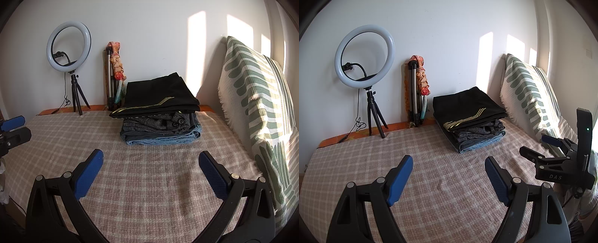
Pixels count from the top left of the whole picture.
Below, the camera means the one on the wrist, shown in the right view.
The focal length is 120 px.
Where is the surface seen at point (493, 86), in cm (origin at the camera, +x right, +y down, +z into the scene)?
(29.1, -26.5, 68.5)

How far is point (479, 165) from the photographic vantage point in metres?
0.352

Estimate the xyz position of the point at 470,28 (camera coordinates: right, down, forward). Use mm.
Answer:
(113, -515, 433)

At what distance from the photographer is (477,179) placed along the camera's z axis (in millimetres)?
307

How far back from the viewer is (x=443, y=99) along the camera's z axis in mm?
496

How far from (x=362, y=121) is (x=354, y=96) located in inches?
5.37

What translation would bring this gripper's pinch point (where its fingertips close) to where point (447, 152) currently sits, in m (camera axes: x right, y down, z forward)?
(-0.006, 0.058, 0.268)

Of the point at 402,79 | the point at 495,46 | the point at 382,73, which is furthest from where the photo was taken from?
the point at 495,46

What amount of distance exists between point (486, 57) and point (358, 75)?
26.79 inches

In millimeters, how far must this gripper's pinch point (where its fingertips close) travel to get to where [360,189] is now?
100

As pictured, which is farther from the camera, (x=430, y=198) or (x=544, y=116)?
(x=544, y=116)

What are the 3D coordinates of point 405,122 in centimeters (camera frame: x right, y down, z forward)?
(-22.9, -2.2, 57.0)

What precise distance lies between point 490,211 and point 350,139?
2.076ft

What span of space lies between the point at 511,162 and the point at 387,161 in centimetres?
43.4

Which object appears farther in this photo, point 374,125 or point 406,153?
point 374,125

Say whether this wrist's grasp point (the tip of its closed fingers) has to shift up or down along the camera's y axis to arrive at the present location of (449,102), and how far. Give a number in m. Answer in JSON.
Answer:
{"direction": "up", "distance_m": 0.138}

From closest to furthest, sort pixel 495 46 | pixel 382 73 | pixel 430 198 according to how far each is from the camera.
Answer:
pixel 430 198 → pixel 382 73 → pixel 495 46

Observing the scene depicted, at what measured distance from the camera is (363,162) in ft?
1.028

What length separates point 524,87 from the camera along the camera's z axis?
531mm

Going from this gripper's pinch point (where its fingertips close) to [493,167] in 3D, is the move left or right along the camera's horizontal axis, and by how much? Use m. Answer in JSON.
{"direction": "right", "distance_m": 0.040}

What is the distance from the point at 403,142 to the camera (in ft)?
1.409

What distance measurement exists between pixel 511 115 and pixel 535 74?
1.333 ft

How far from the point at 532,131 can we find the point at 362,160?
810mm

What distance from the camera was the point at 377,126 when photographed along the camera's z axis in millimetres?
420

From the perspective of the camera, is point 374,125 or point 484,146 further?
point 374,125

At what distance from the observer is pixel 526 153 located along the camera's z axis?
0.160m

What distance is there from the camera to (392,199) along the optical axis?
0.198 feet
